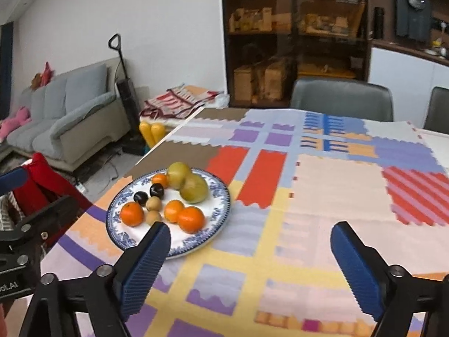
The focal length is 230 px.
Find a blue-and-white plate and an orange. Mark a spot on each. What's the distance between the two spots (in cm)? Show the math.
Blue-and-white plate: at (215, 209), depth ≈ 35.2 cm
Orange: at (191, 219), depth ≈ 30.3 cm
Gap across the image ≈ 2.8 cm
Depth gap = 35.2 − 30.3 = 4.9 cm
Total distance = √(gap across the image² + depth gap²) = √(2.8² + 4.9²) = 5.6 cm
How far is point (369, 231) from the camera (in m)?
0.307
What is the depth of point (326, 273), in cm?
25.6
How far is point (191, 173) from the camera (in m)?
0.404
